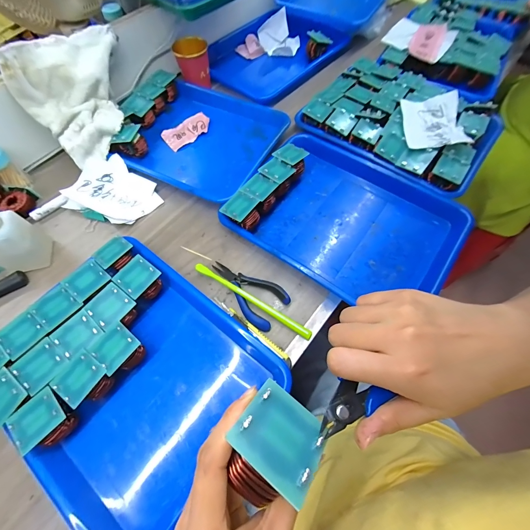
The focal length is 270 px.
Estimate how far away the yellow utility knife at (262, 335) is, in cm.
35.6
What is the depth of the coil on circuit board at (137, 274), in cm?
36.9
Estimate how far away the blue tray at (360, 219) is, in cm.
42.2
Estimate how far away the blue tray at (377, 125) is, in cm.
50.4
